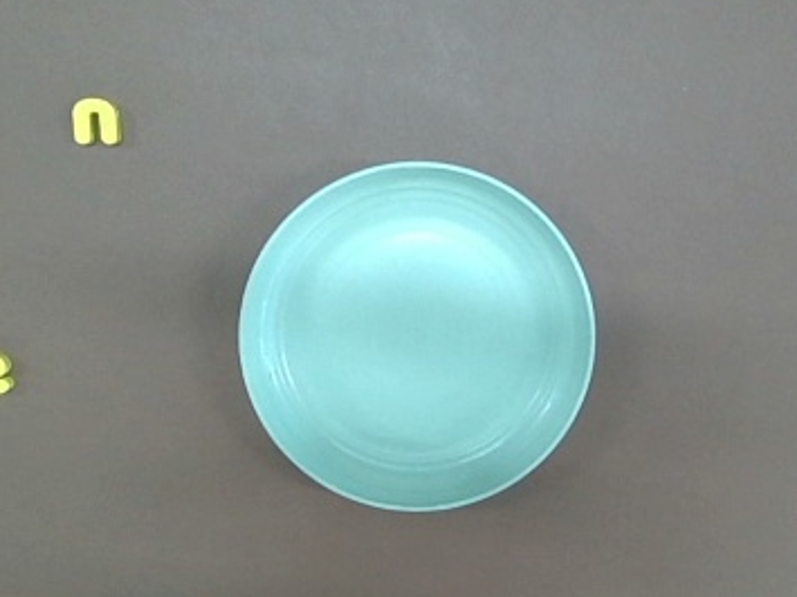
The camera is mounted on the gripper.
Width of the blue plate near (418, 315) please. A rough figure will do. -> 196 millimetres.
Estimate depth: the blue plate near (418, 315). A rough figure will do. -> 502 millimetres.
